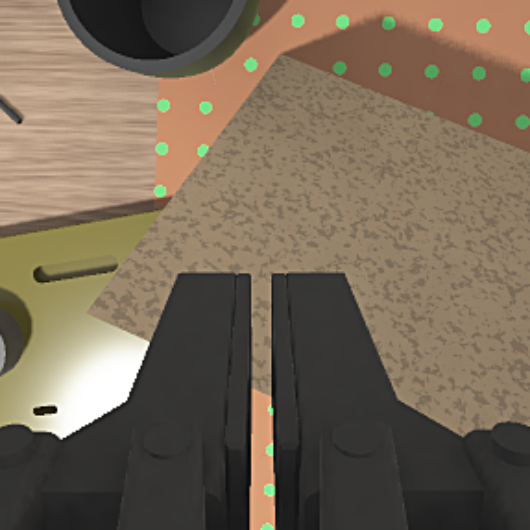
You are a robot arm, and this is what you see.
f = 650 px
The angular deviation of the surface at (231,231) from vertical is 34 deg.
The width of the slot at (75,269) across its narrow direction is 0.9 cm.
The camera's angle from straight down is 12 deg.
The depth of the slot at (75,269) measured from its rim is 0.6 cm.
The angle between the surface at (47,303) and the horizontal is 0 deg.
